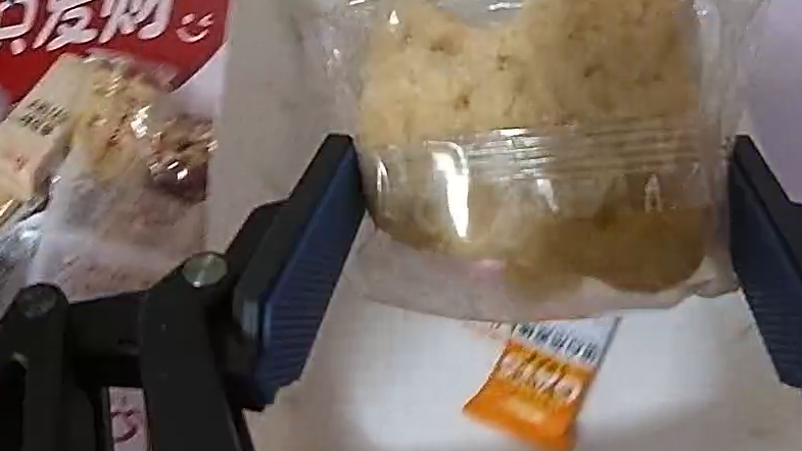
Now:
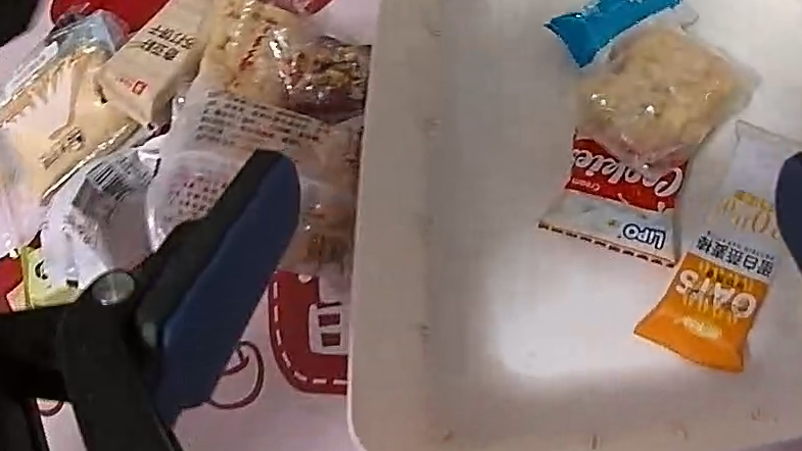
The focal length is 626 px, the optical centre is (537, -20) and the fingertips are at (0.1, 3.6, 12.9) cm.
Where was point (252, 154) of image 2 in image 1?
[117, 237]
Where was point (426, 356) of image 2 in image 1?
[294, 426]
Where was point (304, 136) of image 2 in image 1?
[164, 218]
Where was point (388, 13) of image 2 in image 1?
[232, 96]
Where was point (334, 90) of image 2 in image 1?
[193, 169]
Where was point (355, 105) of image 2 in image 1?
[208, 186]
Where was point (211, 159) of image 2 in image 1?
[81, 242]
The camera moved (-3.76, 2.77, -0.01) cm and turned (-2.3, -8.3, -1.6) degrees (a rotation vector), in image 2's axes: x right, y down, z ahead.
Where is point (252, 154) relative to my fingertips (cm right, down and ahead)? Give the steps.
Match in image 1: (117, 237)
Lens distortion: too large to triangulate
Depth ≈ 27.5 cm
Right of the camera ≈ -13.9 cm
Down from the camera ≈ 8.5 cm
From the fingertips = (right, down, depth) - fingertips = (-13.9, 8.5, 27.5) - (0.1, 3.6, 12.9) = (-14.0, 4.9, 14.6) cm
Would the fingertips close on that exact spot? no
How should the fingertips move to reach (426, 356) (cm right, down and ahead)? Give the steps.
Match in image 1: (294, 426)
Lens distortion: too large to triangulate
Depth ≈ 24.9 cm
Right of the camera ≈ -5.1 cm
Down from the camera ≈ 17.5 cm
From the fingertips = (right, down, depth) - fingertips = (-5.1, 17.5, 24.9) - (0.1, 3.6, 12.9) = (-5.2, 13.9, 12.0) cm
Would the fingertips close on that exact spot? no
